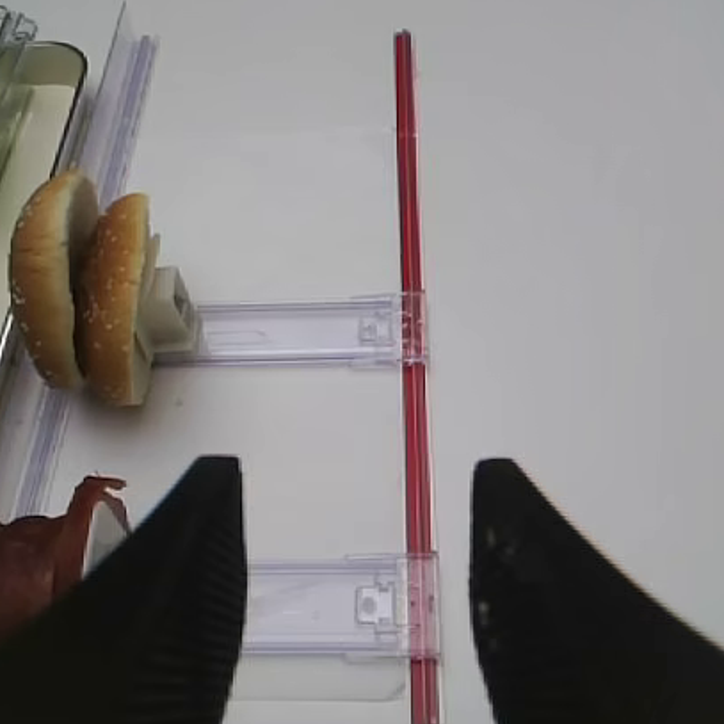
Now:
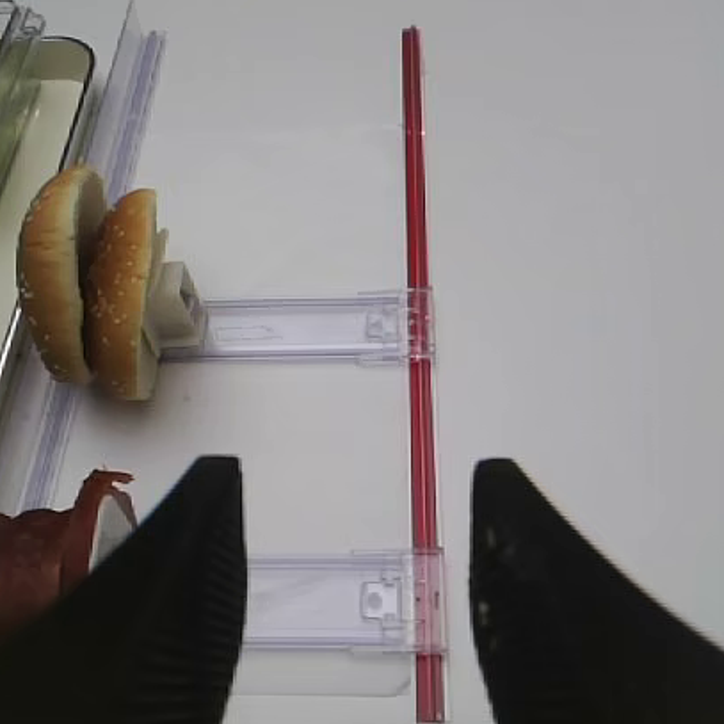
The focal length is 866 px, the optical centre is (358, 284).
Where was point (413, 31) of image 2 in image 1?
[406, 34]
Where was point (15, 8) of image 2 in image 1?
[6, 13]
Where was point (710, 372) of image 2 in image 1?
[703, 374]
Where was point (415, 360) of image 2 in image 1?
[409, 363]
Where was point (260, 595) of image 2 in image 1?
[255, 599]
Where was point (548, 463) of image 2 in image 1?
[542, 466]
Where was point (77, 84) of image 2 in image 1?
[69, 89]
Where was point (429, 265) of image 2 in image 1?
[422, 269]
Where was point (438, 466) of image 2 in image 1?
[432, 470]
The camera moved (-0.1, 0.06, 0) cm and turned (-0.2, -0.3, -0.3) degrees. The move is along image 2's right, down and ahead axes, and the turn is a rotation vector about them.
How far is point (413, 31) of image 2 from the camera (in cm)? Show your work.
Same point in image 1: (406, 34)
Lens distortion: small
Corrected for the turn = (406, 34) rotated by (0.2, 0.3, 0.3) degrees = (412, 31)
Disparity in x = 412 - 413 = -1 px, too small to triangulate
Depth by eye ≈ 55.1 cm
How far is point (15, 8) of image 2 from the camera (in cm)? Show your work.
Same point in image 1: (6, 13)
Lens distortion: small
Corrected for the turn = (6, 13) rotated by (0.2, 0.3, 0.3) degrees = (12, 8)
Disparity in x = 12 - 15 = -3 px, too small to triangulate
Depth by eye ≈ 50.2 cm
